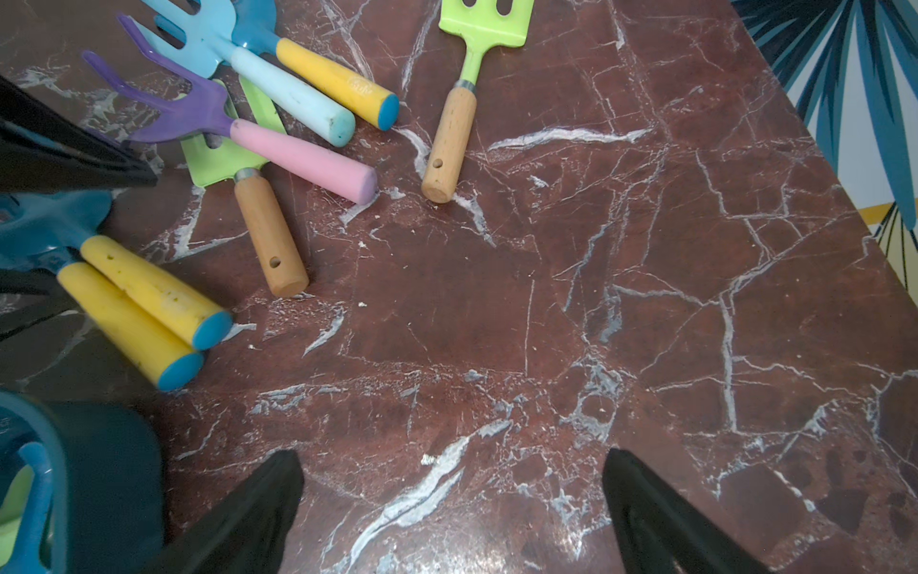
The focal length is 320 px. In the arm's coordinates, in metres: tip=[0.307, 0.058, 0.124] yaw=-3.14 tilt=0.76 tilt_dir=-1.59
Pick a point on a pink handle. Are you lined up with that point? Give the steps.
Pink handle: pixel (349, 178)
Spot straight below the gripper: (449, 425)
Offset right in the picture ≈ -0.068 m
Offset up in the picture ≈ 0.145 m
Picture right, in the arm's axes = (cos(yaw), sin(yaw)) = (cos(-3.14), sin(-3.14)) = (-1.000, -0.002)
Picture up, in the arm's axes = (-sin(yaw), cos(yaw)) = (0.002, -1.000)
Move = offset right × picture right + offset up × picture up = -0.068 × (-1.000, -0.002) + 0.145 × (0.002, -1.000) = (0.068, -0.145) m
Target = tip + move = (0.307, 0.058) + (0.068, -0.145) = (0.375, -0.087) m
Distance to move = √(0.068² + (-0.145)²) = 0.160 m
Lined up (within 0.02 m)? 0.160 ≥ 0.02, so no
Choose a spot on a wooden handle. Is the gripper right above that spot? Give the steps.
Wooden handle: pixel (447, 152)
Spot straight below the gripper: (449, 425)
Offset right in the picture ≈ -0.003 m
Offset up in the picture ≈ 0.165 m
Picture right, in the arm's axes = (cos(yaw), sin(yaw)) = (cos(-3.14), sin(-3.14)) = (-1.000, -0.002)
Picture up, in the arm's axes = (-sin(yaw), cos(yaw)) = (0.002, -1.000)
Move = offset right × picture right + offset up × picture up = -0.003 × (-1.000, -0.002) + 0.165 × (0.002, -1.000) = (0.003, -0.165) m
Target = tip + move = (0.307, 0.058) + (0.003, -0.165) = (0.310, -0.107) m
Distance to move = √(0.003² + (-0.165)²) = 0.165 m
Lined up (within 0.02 m)? 0.165 ≥ 0.02, so no
